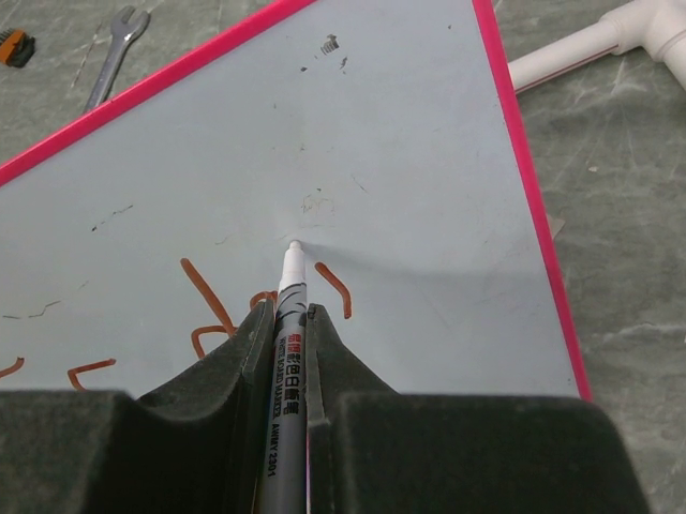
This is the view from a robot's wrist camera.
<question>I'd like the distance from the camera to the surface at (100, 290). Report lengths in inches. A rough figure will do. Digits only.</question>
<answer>7</answer>
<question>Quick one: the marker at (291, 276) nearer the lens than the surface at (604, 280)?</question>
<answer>yes</answer>
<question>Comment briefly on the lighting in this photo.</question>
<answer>Soft, fairly even lighting</answer>
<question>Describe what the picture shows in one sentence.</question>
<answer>A black gripper holds a grey marker with a white tip over a pink-edged whiteboard with orange-brown strokes on it, with a wrench and a white pipe on the grey floor around it.</answer>
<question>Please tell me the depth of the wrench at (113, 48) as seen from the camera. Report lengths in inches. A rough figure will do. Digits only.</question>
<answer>21</answer>
